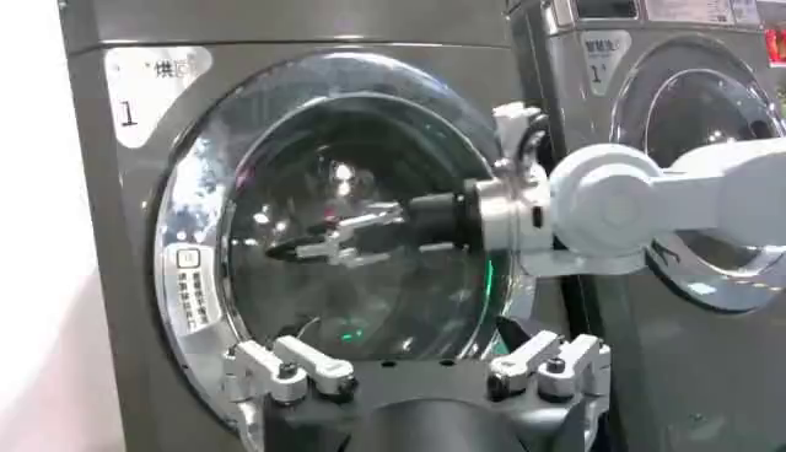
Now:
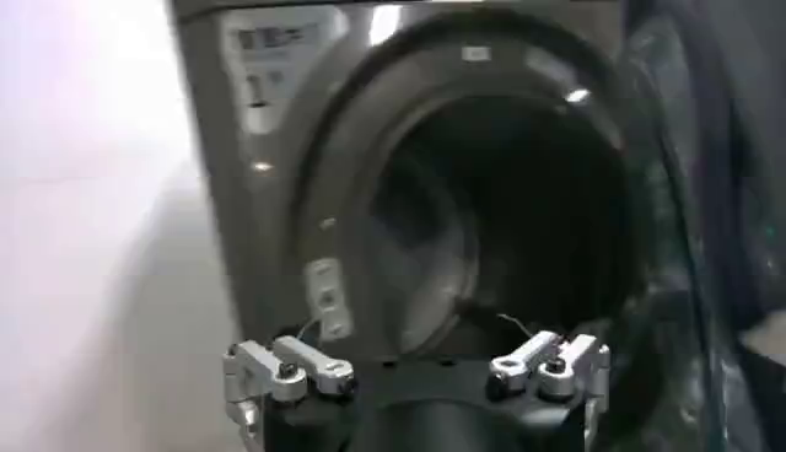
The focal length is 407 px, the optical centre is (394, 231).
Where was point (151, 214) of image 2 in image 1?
hidden
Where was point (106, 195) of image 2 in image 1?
[61, 203]
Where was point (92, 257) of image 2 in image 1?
[44, 259]
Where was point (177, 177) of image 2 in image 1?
hidden
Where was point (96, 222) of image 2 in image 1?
[50, 227]
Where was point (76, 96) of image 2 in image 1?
[39, 112]
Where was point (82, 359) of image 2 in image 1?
[26, 354]
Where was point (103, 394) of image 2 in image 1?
[43, 389]
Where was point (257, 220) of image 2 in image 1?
[123, 217]
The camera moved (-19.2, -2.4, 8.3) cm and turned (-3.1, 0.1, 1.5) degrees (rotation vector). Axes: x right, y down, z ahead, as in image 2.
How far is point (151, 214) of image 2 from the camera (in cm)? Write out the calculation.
In image 1: hidden, so can't triangulate
Depth by eye: about 104.1 cm
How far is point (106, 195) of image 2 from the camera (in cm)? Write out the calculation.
In image 1: (61, 203)
Lens distortion: small
Corrected for the turn = (61, 203) rotated by (3.1, -0.1, -1.5) degrees = (57, 190)
Disparity in x = 57 - 106 = -49 px
Pixels from centre = 57 - 394 = -337 px
Depth = (focal length * move right - pixels from centre * move ahead) / disparity = (407 * (-19.2) - (-337) * 8.3) / (-49) = (-7814.4 - (-2797.1)) / (-49) = -5017.3 / (-49) = 102.4 cm
